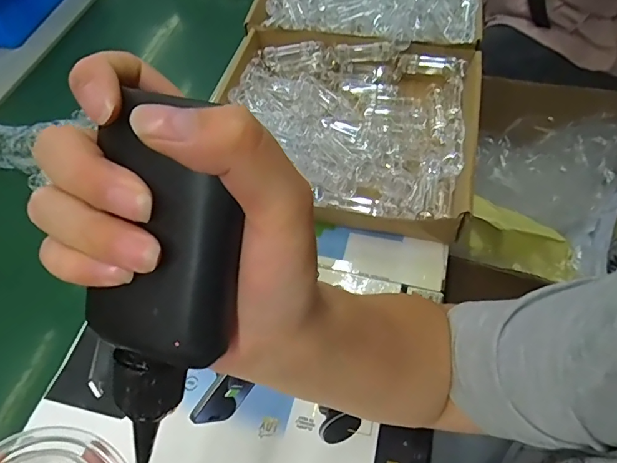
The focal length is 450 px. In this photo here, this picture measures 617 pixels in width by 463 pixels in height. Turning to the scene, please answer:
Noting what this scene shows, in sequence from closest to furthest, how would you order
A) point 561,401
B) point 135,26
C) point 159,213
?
point 159,213 → point 561,401 → point 135,26

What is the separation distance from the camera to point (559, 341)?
254 mm

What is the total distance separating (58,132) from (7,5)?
2.396 ft

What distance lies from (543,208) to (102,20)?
91.7 cm

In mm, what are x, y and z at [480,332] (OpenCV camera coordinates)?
(114, 68, 299)

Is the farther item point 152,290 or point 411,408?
point 411,408

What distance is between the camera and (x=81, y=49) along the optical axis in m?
0.926

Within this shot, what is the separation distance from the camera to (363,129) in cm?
53.0

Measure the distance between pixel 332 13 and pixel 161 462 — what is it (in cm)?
56.5

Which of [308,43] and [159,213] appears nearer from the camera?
[159,213]

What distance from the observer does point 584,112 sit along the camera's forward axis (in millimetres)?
728

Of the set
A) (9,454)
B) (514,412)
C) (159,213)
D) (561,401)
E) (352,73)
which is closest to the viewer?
(159,213)

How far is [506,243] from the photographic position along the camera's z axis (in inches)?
26.31

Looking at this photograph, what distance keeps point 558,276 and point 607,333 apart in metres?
0.408

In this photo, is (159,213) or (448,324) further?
(448,324)

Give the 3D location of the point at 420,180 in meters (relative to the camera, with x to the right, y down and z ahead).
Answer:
(0.124, -0.056, 0.495)

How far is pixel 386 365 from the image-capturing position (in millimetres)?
253

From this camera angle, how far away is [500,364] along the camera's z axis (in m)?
0.281

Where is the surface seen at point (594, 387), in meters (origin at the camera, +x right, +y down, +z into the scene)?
(0.152, 0.083, 0.236)

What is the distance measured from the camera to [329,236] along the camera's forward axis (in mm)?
489

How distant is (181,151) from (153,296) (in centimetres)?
5.4

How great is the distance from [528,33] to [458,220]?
577 millimetres

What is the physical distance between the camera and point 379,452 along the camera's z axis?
1.222 feet
